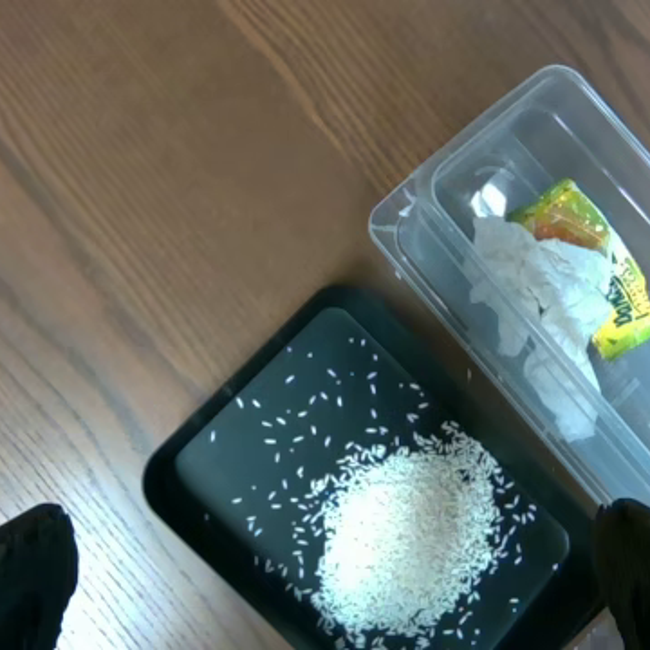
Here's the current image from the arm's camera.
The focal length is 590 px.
### Is the fingertip distance to the black tray at (x=212, y=468) shorter than 13 centimeters? Reply YES or NO.
NO

